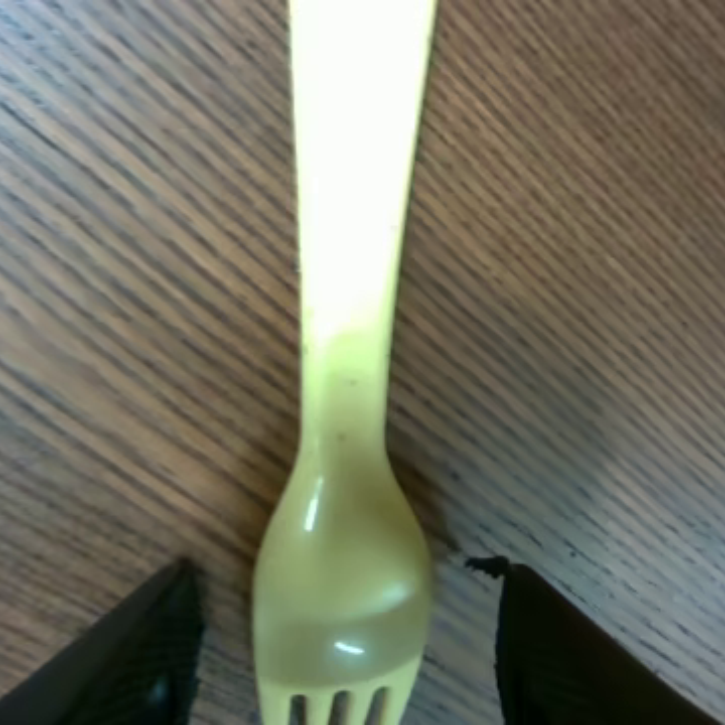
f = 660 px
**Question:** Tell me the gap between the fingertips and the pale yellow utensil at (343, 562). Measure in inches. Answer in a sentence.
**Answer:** The distance separating the pale yellow utensil at (343, 562) from the fingertips is 0.2 inches.

